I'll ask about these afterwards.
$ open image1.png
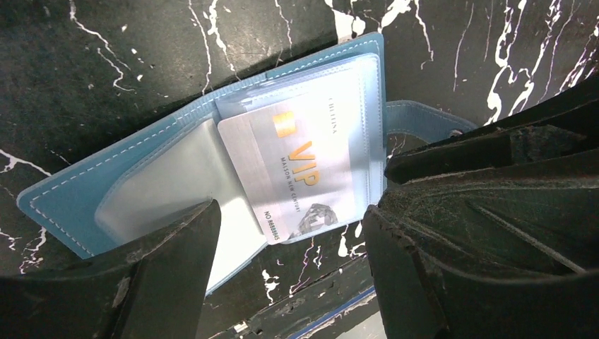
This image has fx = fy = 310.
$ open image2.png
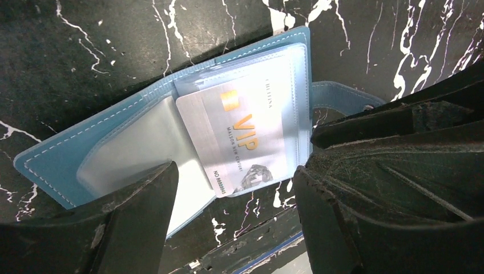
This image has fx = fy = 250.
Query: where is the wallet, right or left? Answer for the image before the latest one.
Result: Left.
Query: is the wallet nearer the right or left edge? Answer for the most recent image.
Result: Left.
